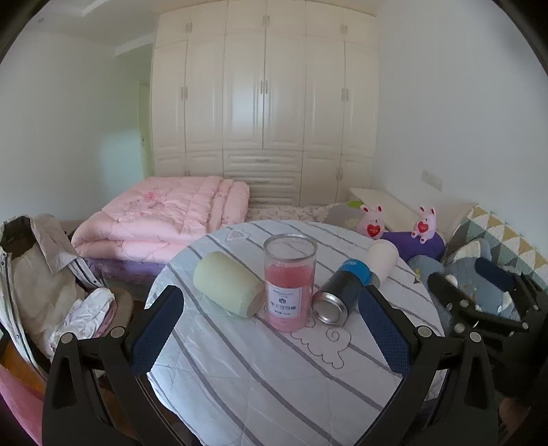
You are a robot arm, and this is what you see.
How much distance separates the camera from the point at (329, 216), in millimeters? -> 1422
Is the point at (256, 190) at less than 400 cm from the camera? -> yes
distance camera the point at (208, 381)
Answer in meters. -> 0.199
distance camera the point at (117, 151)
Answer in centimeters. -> 235.4
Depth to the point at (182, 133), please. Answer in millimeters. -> 1840
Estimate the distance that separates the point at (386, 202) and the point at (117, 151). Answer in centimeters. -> 338.5
